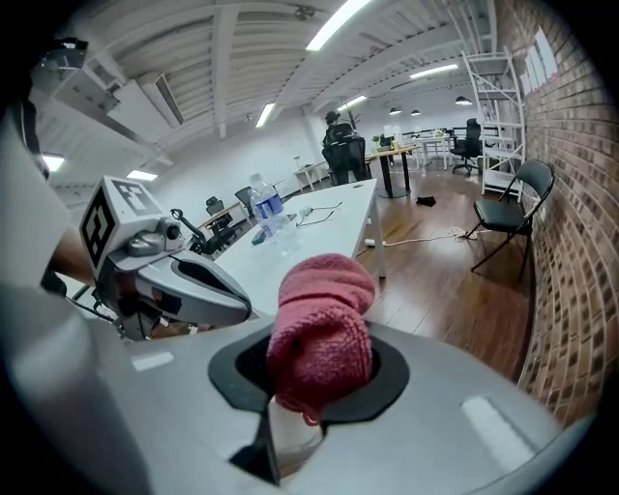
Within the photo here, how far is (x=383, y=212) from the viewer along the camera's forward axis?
1895mm

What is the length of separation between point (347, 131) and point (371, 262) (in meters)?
1.40

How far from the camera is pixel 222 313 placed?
10.7 cm

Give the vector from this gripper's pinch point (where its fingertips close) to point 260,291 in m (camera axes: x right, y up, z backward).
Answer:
(-0.118, -0.060, -0.220)

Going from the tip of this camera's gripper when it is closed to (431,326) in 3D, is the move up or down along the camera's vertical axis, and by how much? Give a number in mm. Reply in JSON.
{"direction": "down", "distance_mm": 439}

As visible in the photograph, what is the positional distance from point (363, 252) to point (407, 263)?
443mm

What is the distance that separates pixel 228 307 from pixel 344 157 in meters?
1.85

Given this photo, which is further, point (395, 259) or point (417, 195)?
point (417, 195)

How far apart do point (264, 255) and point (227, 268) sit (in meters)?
0.17

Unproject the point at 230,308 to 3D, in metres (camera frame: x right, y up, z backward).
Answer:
(-0.072, -0.056, -0.111)

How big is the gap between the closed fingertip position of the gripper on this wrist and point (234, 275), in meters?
0.41

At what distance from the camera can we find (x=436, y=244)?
111.4 centimetres

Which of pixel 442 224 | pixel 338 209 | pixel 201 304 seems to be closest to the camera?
pixel 201 304

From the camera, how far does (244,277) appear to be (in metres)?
0.40

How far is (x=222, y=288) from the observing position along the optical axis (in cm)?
13.5

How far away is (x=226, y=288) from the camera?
133 millimetres

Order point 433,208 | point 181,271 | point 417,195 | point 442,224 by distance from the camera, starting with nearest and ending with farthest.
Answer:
point 181,271 < point 442,224 < point 433,208 < point 417,195

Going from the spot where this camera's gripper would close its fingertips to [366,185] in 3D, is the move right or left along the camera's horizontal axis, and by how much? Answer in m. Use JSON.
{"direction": "right", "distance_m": 0.278}

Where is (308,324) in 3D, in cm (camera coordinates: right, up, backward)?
(-0.2, -3.7, -6.3)

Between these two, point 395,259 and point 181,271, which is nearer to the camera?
point 181,271

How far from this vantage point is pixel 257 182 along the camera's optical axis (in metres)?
0.32

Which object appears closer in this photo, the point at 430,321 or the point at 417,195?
the point at 430,321

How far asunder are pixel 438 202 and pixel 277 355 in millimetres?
2378

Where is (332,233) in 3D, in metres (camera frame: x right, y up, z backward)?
(0.056, 0.031, -0.428)

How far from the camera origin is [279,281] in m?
0.33

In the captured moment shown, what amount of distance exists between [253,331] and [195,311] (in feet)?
0.21

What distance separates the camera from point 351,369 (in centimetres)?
5.5
